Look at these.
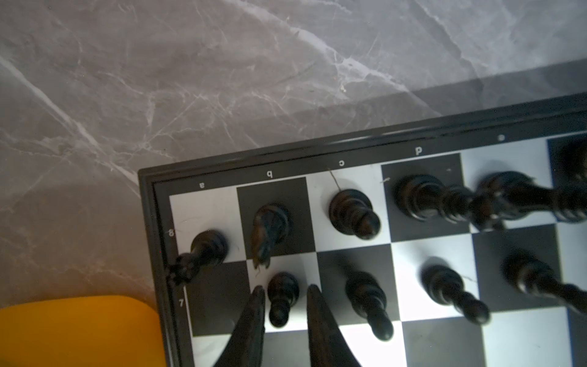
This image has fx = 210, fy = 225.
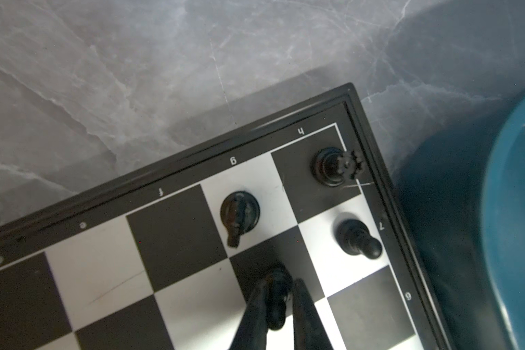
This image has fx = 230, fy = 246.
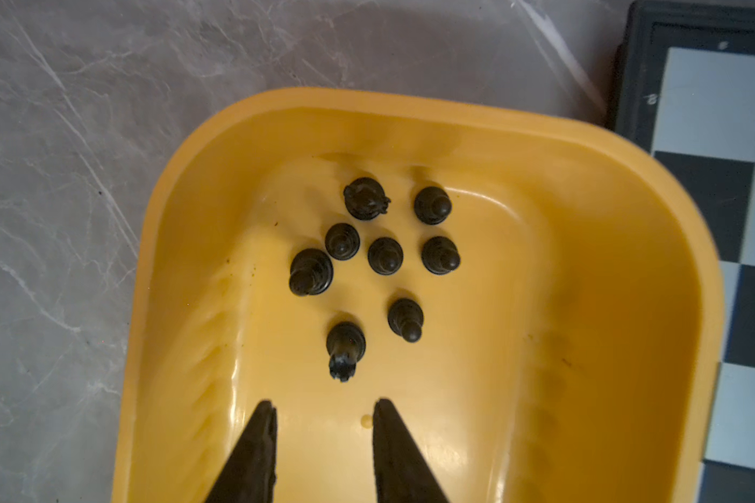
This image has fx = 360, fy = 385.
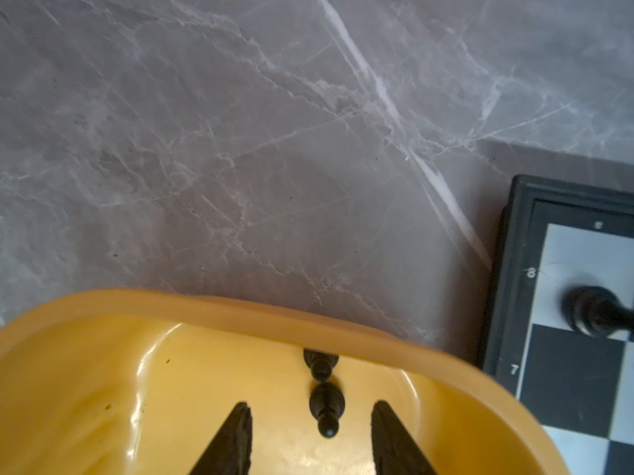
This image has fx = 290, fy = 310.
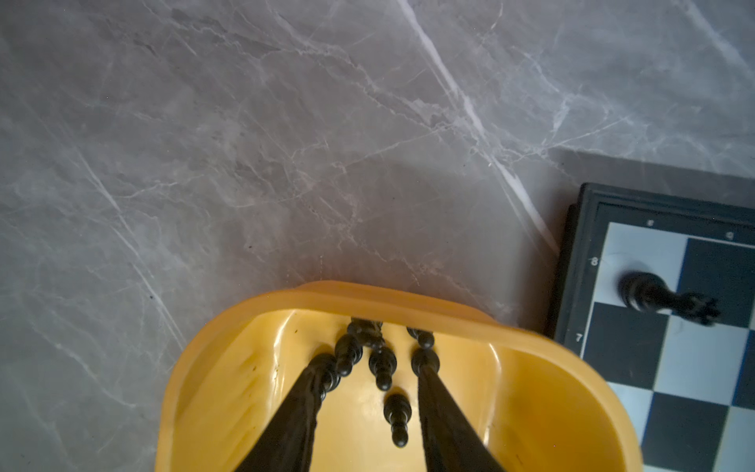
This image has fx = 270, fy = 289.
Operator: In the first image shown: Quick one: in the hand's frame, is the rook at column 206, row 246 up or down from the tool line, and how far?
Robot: Up 0.8 in.
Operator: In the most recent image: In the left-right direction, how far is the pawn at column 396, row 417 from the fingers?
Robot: Right 0.6 in.
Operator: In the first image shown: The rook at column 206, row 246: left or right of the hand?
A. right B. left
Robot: B
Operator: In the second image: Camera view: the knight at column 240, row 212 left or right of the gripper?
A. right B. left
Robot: B
